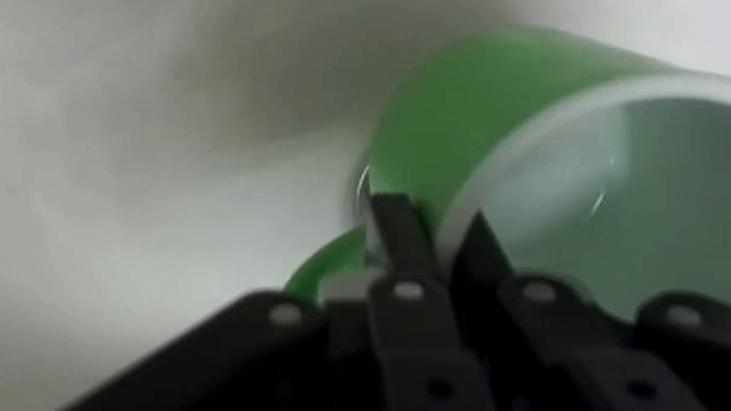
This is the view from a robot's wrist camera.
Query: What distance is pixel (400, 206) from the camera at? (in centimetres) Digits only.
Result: 16.4
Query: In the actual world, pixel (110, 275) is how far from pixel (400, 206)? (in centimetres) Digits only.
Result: 12.8
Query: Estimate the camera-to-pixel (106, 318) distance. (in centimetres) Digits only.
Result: 25.8
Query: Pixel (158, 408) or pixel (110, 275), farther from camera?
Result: pixel (110, 275)
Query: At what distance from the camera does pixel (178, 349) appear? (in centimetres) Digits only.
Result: 11.1
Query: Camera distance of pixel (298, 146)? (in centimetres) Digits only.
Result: 26.3
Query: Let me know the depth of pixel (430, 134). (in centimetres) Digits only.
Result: 18.7
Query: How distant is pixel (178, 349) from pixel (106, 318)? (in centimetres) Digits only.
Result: 15.7
